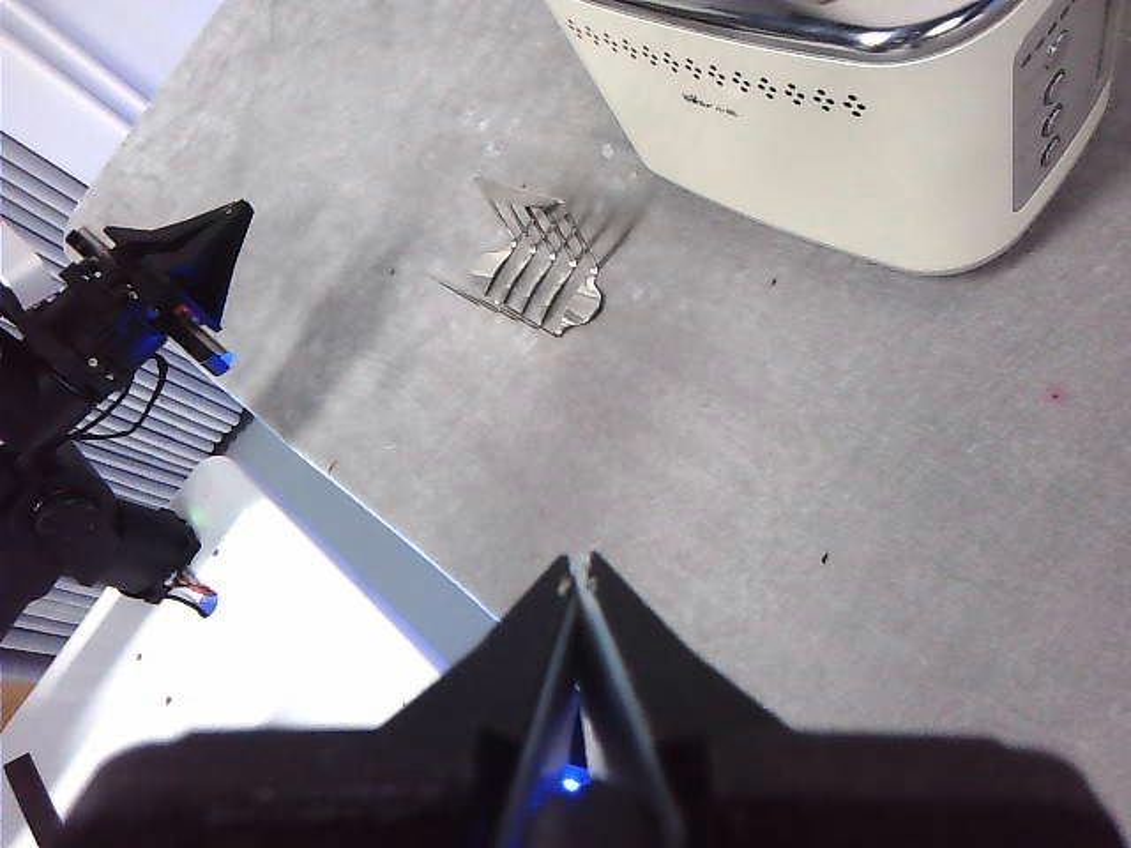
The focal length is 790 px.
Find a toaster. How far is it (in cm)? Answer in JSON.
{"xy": [866, 106], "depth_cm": 30.7}
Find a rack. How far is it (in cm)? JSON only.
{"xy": [539, 264], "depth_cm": 54.5}
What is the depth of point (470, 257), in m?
0.578
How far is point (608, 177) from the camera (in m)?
0.547
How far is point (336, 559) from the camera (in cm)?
54.2
